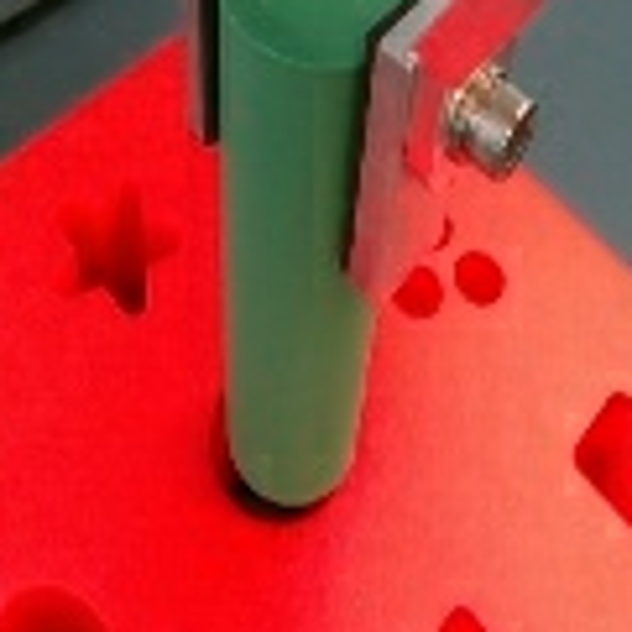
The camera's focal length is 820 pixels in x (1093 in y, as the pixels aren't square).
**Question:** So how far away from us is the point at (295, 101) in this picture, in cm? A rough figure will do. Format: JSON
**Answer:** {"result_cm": 12}

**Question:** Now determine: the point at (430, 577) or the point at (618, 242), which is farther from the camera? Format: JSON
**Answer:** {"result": "point at (618, 242)"}

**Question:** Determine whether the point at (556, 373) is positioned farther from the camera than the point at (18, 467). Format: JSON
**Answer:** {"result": true}

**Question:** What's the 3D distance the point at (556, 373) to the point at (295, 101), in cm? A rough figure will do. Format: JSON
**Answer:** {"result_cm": 14}

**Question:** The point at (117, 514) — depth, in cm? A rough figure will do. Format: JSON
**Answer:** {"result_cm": 20}

